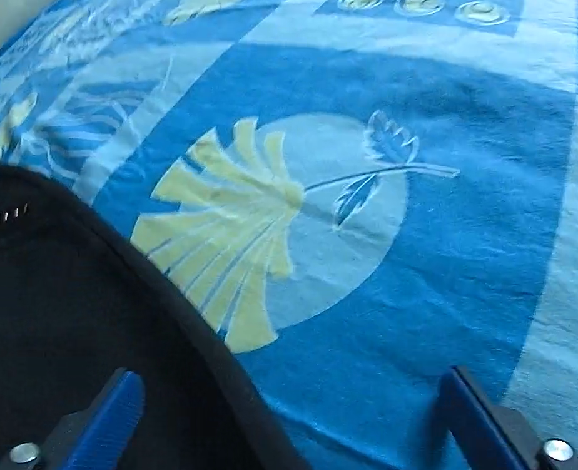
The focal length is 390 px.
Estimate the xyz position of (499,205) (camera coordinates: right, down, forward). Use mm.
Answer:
(73, -12, 119)

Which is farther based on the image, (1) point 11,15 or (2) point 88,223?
(1) point 11,15

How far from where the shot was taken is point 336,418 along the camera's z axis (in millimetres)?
103

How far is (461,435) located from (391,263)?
59 millimetres

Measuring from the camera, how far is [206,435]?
111 mm

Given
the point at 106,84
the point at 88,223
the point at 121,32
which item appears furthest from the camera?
the point at 121,32

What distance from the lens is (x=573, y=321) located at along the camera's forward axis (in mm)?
93

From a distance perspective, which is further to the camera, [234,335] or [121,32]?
[121,32]

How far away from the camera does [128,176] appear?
0.613 feet

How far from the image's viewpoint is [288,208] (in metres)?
0.15

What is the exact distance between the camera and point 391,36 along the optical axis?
18.3 cm

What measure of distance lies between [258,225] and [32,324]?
0.12m

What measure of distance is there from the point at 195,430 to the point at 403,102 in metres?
0.15

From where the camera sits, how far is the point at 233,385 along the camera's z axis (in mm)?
103

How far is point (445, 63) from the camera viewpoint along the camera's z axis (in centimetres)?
16.2

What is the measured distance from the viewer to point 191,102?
7.89 inches

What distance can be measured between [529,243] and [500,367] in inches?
1.69

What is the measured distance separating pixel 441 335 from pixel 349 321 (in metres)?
0.03

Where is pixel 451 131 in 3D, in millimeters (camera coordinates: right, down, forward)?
(65, -43, 142)

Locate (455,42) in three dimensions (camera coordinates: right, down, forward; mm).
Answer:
(86, -102, 169)

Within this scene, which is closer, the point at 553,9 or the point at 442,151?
the point at 442,151

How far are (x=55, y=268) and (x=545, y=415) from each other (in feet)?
0.70

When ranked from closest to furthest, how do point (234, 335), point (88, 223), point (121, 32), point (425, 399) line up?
point (425, 399) < point (234, 335) < point (88, 223) < point (121, 32)
